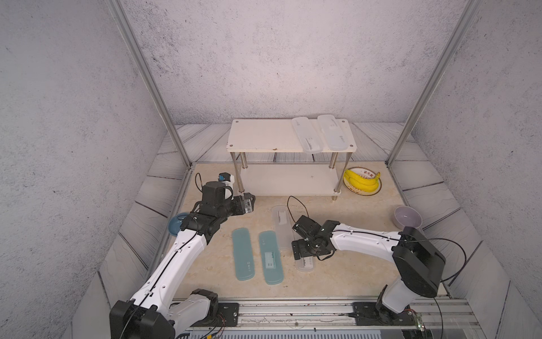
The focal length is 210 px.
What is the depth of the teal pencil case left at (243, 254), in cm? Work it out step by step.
True size: about 22.3 cm
Opposite edges: (240, 227), (246, 280)
Apparent size = sqrt((246 - 240)^2 + (280 - 227)^2) = 53 px
Distance = focal length * true size / apparent size = 210 * 22.3 / 53 = 88.4 cm
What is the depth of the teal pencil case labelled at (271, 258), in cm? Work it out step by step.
True size: about 22.8 cm
Opposite edges: (267, 230), (275, 285)
Apparent size = sqrt((275 - 267)^2 + (285 - 230)^2) = 56 px
Distance = focal length * true size / apparent size = 210 * 22.8 / 56 = 85.5 cm
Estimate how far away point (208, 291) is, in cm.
69.1
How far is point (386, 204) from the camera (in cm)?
105.8
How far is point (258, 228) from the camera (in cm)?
97.7
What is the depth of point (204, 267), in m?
0.86
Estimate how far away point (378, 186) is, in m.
1.09
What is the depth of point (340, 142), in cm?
81.3
